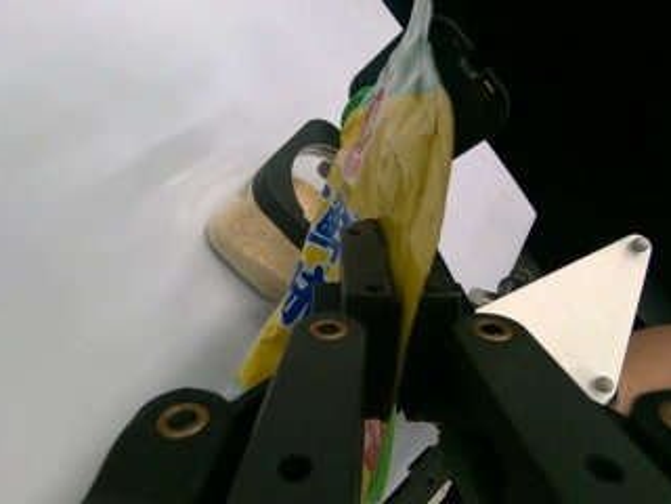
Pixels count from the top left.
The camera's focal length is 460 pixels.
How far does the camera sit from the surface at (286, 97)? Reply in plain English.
The surface at (286, 97) is at a depth of 36.7 cm.
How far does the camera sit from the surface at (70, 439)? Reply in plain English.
The surface at (70, 439) is at a depth of 21.2 cm.
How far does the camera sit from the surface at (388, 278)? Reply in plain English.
The surface at (388, 278) is at a depth of 8.9 cm.
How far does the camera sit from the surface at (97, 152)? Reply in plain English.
The surface at (97, 152) is at a depth of 26.2 cm.
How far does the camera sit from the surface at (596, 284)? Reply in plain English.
The surface at (596, 284) is at a depth of 16.5 cm.
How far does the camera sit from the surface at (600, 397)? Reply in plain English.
The surface at (600, 397) is at a depth of 15.6 cm.
